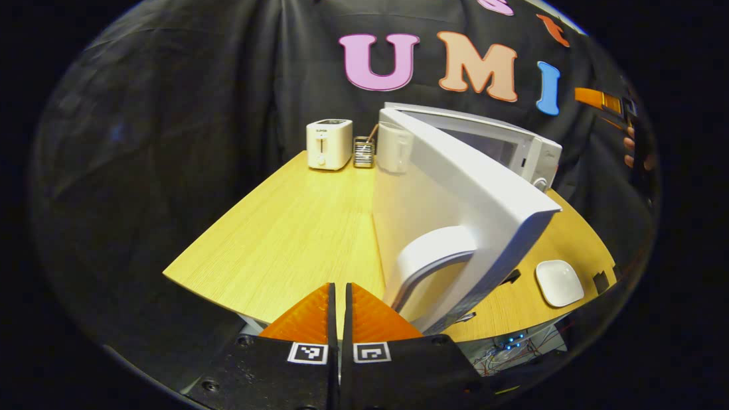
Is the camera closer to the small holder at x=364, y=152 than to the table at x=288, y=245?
nope
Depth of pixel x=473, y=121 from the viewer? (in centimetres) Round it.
I'd say 31 centimetres.
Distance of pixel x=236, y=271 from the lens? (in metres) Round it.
Somewhere near 0.26 metres.
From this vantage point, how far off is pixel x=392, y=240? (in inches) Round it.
I'd estimate 10 inches.
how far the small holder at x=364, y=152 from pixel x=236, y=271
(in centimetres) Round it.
That's roughly 52 centimetres.
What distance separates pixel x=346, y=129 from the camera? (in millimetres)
About 592 millimetres from the camera.
